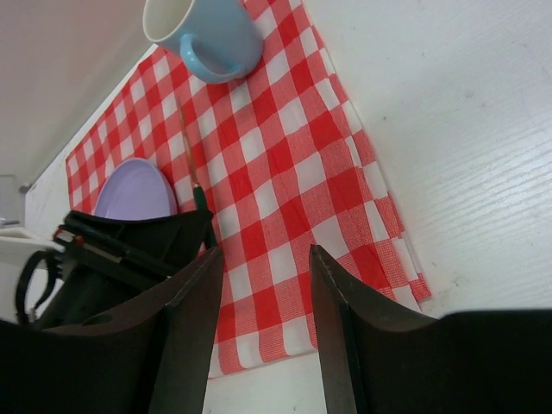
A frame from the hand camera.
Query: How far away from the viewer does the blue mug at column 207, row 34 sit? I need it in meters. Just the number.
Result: 0.303
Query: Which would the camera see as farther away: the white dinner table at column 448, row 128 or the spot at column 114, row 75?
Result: spot at column 114, row 75
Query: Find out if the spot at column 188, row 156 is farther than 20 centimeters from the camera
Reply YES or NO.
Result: YES.
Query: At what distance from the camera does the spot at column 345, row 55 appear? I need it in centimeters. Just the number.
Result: 30.4
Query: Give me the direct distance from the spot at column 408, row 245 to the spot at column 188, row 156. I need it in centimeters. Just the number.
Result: 27.6
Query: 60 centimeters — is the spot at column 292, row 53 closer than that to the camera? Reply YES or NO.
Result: YES.
